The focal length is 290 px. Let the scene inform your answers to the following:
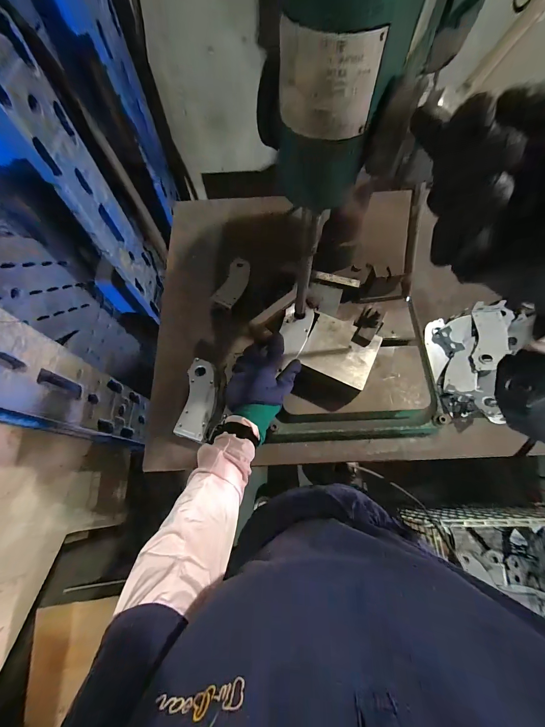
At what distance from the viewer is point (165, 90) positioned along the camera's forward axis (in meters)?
1.01

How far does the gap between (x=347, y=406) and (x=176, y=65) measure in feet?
4.18

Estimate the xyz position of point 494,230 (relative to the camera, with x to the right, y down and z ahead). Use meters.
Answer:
(0.120, -0.072, 0.155)

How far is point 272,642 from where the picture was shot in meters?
0.19

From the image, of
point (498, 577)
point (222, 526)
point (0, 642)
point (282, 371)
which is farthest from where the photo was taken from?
point (498, 577)

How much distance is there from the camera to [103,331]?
90.5 cm

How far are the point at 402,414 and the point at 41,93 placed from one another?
2.918ft

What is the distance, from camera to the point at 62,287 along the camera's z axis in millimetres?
722

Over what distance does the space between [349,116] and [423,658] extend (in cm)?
37.6

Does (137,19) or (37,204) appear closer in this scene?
(37,204)

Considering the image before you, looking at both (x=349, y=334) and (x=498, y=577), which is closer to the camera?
(x=349, y=334)

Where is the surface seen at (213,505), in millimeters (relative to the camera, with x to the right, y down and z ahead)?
(-72, 171, 345)

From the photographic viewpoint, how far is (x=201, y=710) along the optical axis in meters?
0.16

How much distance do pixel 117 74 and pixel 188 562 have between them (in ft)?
3.56

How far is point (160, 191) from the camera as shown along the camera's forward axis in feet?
3.34

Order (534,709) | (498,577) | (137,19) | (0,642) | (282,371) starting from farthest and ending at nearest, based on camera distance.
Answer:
1. (498,577)
2. (137,19)
3. (0,642)
4. (282,371)
5. (534,709)

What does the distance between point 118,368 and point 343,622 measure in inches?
39.70

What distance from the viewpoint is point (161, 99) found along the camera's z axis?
3.356 ft

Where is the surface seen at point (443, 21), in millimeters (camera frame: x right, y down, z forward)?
(244, -486, 406)

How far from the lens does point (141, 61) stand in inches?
34.38

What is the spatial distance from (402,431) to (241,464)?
0.36 m

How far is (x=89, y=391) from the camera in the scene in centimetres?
65.8

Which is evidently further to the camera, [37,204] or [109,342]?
[109,342]
